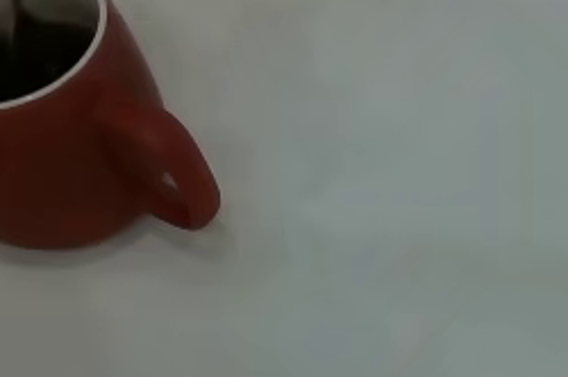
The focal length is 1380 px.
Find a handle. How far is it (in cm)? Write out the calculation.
Pixel: (146, 128)
Edges: (132, 103), (194, 227)
Size in pixels = √((194 − 132)² + (227 − 103)²) = 139 px
Real size ≈ 5.8 cm
Depth = focal length × real size ÷ size in pixels = 1380 × 5.8 ÷ 139 = 57.6 cm
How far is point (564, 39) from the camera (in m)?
0.639
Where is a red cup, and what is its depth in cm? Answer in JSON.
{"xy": [60, 166], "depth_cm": 53.0}
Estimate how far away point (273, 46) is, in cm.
63.4
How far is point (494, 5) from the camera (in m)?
0.648
